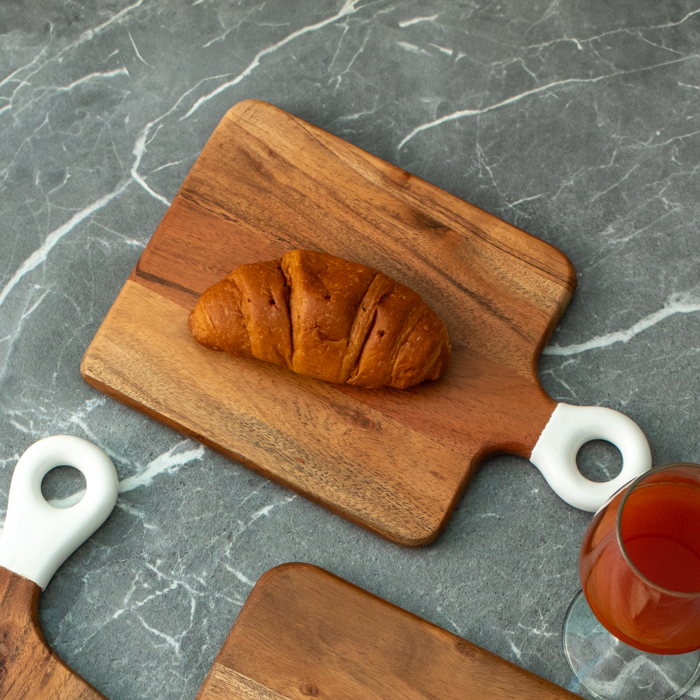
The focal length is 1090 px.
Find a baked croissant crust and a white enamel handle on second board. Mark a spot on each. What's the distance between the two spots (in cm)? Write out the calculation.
Baked croissant crust: pixel (324, 321), depth ≈ 58.4 cm
White enamel handle on second board: pixel (570, 442), depth ≈ 60.3 cm
Offset across the image ≈ 15.1 cm
Depth offset = 60.3 - 58.4 = 1.9 cm
Straight-line distance = √(offset across the image² + depth offset²) = √(15.1² + 1.9²) = 15.2 cm
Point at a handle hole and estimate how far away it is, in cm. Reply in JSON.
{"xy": [63, 486], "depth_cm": 61.8}
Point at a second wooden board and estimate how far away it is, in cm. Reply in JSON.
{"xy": [319, 418], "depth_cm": 60.8}
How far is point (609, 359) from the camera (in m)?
0.634
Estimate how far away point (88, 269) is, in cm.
66.5
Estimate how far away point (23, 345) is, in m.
0.651
